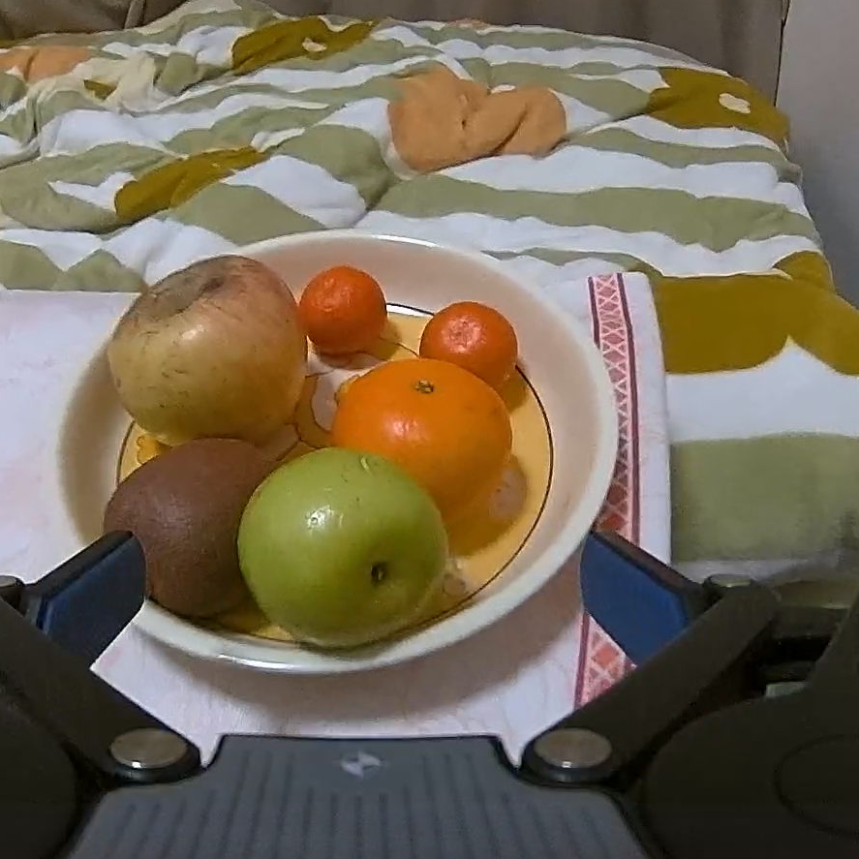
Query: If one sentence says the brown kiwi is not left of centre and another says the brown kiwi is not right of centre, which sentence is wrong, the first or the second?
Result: the first
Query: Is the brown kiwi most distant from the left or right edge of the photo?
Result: right
